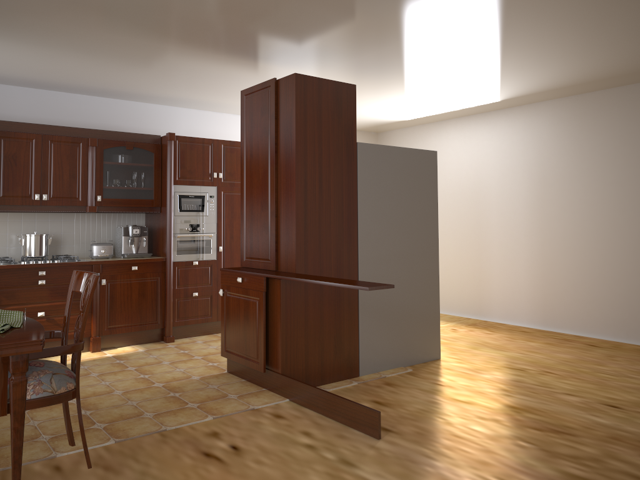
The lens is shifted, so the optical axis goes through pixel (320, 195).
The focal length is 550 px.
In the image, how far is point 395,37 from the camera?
390 cm

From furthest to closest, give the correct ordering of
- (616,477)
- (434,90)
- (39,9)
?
1. (434,90)
2. (39,9)
3. (616,477)

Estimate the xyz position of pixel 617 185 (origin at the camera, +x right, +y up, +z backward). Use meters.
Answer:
(2.88, 0.10, -5.35)

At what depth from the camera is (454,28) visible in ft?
12.2

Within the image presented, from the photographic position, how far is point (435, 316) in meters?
4.64

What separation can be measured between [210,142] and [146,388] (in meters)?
2.70

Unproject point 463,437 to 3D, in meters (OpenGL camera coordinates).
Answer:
(0.77, -1.29, -2.95)

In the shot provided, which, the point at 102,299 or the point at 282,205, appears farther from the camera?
the point at 102,299

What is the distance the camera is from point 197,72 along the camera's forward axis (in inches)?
187

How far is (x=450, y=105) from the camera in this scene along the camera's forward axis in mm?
6160

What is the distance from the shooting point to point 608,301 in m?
5.39

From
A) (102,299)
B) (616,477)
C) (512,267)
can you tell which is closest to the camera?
(616,477)

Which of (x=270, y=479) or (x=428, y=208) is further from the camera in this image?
(x=428, y=208)

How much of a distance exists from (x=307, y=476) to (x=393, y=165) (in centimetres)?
252

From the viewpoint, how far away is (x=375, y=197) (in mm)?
4275

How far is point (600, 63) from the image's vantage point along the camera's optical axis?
4565 mm

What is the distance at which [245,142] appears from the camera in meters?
4.34

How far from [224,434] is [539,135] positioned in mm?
4616

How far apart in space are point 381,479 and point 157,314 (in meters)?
3.41

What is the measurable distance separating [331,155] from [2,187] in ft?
9.40

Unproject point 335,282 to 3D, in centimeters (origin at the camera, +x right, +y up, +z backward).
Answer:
(9, -50, -319)

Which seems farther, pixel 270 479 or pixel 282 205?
pixel 282 205

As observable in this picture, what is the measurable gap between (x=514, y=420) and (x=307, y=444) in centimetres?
124
